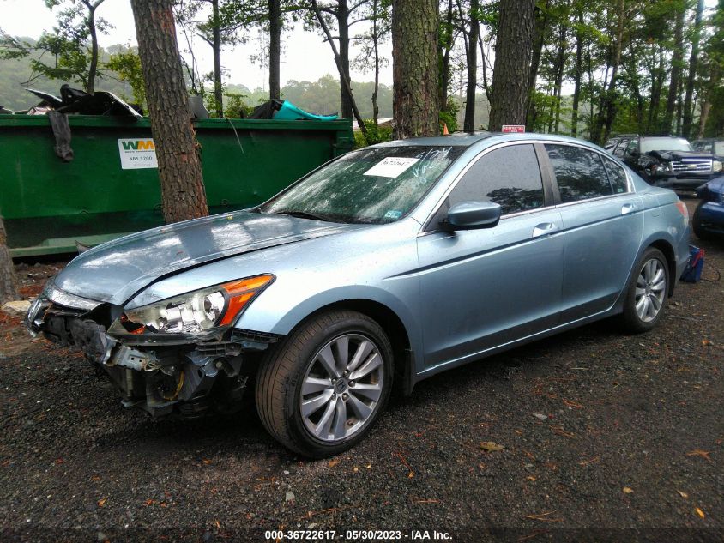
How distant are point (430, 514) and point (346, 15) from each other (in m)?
24.8

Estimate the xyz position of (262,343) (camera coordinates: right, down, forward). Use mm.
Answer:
(-436, 317, 2409)

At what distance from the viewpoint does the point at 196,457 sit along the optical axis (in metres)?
2.76

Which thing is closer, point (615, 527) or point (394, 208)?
point (615, 527)

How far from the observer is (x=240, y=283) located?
2.45 metres

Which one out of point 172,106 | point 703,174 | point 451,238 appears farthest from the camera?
point 703,174

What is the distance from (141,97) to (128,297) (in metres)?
16.1

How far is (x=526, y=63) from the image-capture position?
25.4ft

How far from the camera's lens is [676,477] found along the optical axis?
8.47ft

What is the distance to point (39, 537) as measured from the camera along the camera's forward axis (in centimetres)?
219

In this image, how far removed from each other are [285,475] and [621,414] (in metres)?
1.99

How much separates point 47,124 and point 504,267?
575 centimetres

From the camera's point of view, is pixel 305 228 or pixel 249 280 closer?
pixel 249 280

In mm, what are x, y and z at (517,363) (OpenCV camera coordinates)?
(1143, 674, 4019)

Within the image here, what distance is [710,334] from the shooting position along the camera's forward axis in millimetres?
4548

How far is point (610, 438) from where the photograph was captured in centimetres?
294

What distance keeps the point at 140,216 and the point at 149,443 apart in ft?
16.2

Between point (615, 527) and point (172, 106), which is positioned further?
point (172, 106)

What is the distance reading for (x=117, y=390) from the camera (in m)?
2.56

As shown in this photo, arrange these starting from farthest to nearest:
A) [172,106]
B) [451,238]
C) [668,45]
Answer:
[668,45]
[172,106]
[451,238]

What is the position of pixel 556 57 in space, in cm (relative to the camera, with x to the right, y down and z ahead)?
(1159, -1274, 3265)

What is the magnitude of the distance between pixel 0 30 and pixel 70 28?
2447 millimetres

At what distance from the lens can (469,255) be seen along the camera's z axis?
3.16 meters
